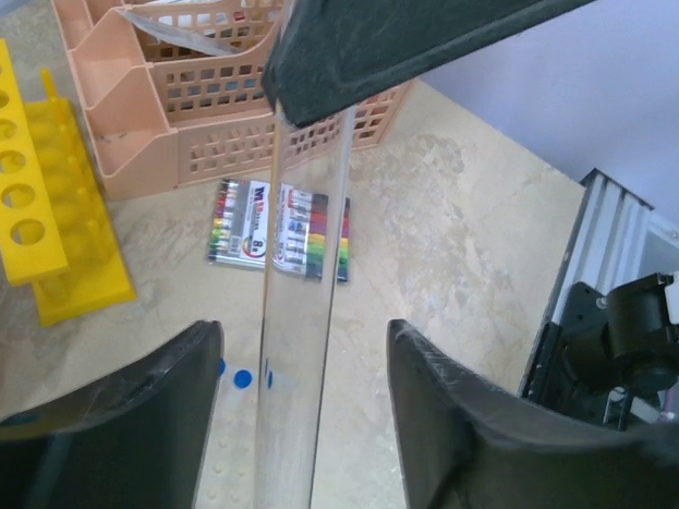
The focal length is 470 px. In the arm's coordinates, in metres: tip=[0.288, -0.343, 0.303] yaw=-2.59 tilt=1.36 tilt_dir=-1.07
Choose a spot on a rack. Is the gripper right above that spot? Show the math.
Rack: pixel (22, 171)
Where the gripper would land: (233, 448)
Error right in the image ~ -0.184 m
Error up in the image ~ 0.176 m
Image right, in the arm's axes = (cos(yaw), sin(yaw)) = (cos(-2.59), sin(-2.59)) = (-0.852, -0.524)
Image up, in the arm's axes = (-sin(yaw), cos(yaw)) = (0.524, -0.852)
Move = error right * image right + error up * image up = -0.184 * (-0.852, -0.524) + 0.176 * (0.524, -0.852) = (0.249, -0.054) m
Goal = tip + move = (0.288, -0.343) + (0.249, -0.054) = (0.537, -0.397) m
Distance to move = sqrt(0.249**2 + (-0.054)**2) = 0.255 m
Lined up (within 0.02 m)? 0.255 >= 0.02, so no
